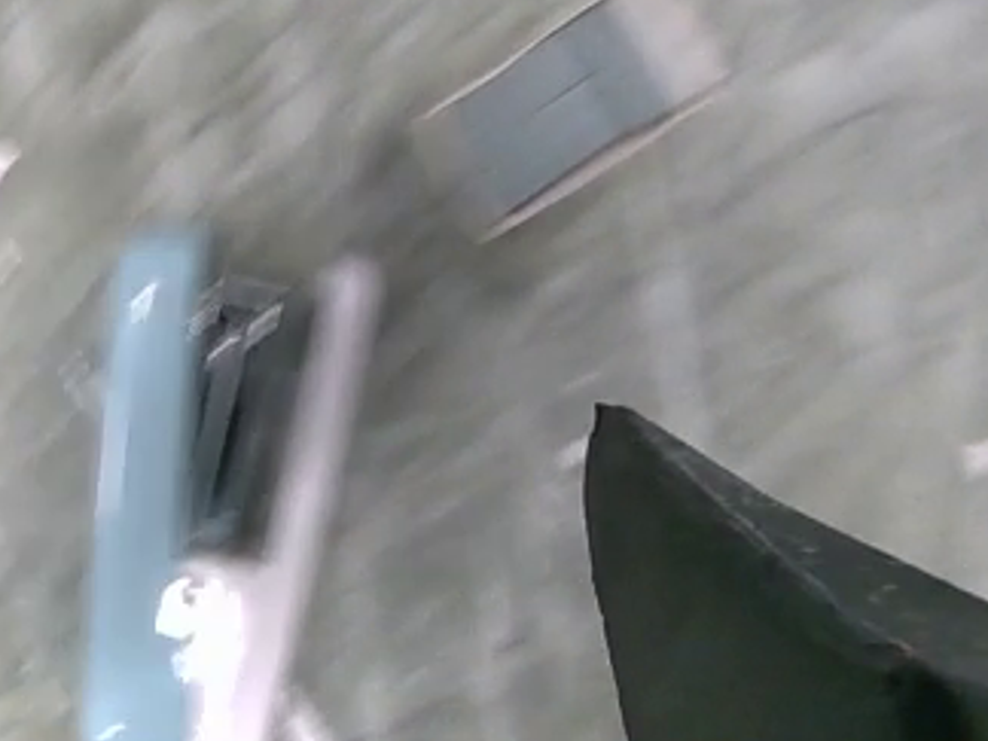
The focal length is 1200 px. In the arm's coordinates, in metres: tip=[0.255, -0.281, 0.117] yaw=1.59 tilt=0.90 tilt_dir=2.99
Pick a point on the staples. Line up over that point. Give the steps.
Staples: at (571, 99)
Where the gripper would land: (206, 375)
Error right in the picture ≈ 0.081 m
Error up in the picture ≈ 0.058 m
Picture right, in the arm's axes = (cos(yaw), sin(yaw)) = (cos(1.59), sin(1.59)) = (-0.019, 1.000)
Picture up, in the arm's axes = (-sin(yaw), cos(yaw)) = (-1.000, -0.019)
Move = error right · picture right + error up · picture up = 0.081 · (-0.019, 1.000) + 0.058 · (-1.000, -0.019) = (-0.060, 0.080) m
Target = tip + move = (0.255, -0.281) + (-0.060, 0.080) = (0.195, -0.201) m
Length of the move = √((-0.060)² + 0.080²) = 0.100 m
Lined up before moving (within 0.02 m)? 0.100 ≥ 0.02, so no
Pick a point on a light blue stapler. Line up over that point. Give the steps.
Light blue stapler: at (181, 513)
Where the gripper would land: (206, 375)
Error right in the picture ≈ -0.005 m
Error up in the picture ≈ -0.027 m
Picture right, in the arm's axes = (cos(yaw), sin(yaw)) = (cos(1.59), sin(1.59)) = (-0.019, 1.000)
Picture up, in the arm's axes = (-sin(yaw), cos(yaw)) = (-1.000, -0.019)
Move = error right · picture right + error up · picture up = -0.005 · (-0.019, 1.000) + (-0.027) · (-1.000, -0.019) = (0.027, -0.004) m
Target = tip + move = (0.255, -0.281) + (0.027, -0.004) = (0.282, -0.285) m
Length of the move = √(0.027² + (-0.004)²) = 0.027 m
Lined up before moving (within 0.02 m)? 0.027 ≥ 0.02, so no
